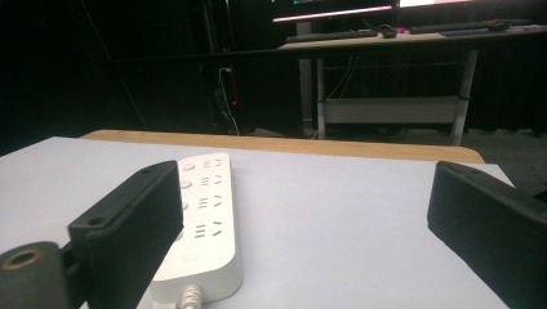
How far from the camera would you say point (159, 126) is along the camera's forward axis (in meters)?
1.705

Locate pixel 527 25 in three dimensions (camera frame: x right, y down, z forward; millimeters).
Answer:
(1068, -545, 1176)

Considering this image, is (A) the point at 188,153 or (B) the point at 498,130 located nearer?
(A) the point at 188,153

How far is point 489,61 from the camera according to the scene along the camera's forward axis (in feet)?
6.338

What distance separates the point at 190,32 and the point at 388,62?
51.11 inches

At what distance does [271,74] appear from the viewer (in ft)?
6.769

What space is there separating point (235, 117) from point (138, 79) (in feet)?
2.756

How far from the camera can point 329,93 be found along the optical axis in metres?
2.079

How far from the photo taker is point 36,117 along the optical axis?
101.1 centimetres

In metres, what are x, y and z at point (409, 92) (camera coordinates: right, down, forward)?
(0.951, -0.435, 1.946)

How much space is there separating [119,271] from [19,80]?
49.55 inches

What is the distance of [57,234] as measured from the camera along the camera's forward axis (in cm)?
30.1

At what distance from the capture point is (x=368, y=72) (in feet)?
6.452

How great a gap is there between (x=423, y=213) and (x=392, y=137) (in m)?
2.059

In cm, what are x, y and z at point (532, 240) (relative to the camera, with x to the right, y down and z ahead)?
(5.6, 1.9, 6.1)

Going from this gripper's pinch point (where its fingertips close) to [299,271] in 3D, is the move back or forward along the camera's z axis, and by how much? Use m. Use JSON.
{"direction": "forward", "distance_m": 0.118}

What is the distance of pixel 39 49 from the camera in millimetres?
1011

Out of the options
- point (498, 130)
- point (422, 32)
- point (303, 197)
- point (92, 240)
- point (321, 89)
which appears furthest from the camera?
point (498, 130)

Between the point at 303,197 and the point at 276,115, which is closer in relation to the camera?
the point at 303,197

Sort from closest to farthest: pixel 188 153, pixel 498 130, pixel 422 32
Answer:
pixel 188 153, pixel 422 32, pixel 498 130

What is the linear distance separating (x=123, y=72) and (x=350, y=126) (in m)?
1.617

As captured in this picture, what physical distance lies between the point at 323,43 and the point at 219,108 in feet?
3.180

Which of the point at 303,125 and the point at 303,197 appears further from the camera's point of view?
the point at 303,125

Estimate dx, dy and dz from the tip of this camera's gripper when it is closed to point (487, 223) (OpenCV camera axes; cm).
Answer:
(4.6, 1.1, -4.1)

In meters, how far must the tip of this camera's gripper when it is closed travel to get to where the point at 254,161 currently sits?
0.313

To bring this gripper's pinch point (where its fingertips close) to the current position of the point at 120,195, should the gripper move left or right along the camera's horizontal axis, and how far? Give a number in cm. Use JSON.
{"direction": "left", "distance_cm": 4.7}

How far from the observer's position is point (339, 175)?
1.195ft
